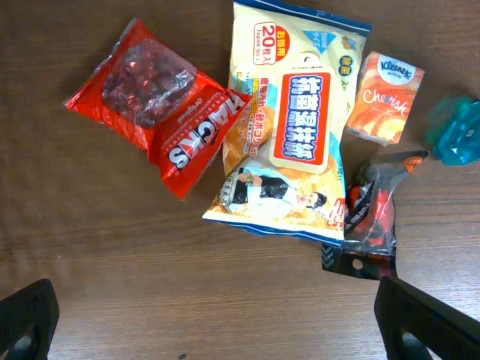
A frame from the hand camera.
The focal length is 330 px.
### distance camera the dark packet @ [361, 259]
(in centimeters) Just the number.
31.8

### Would you say the dark packet is left or right of the gripper?
right

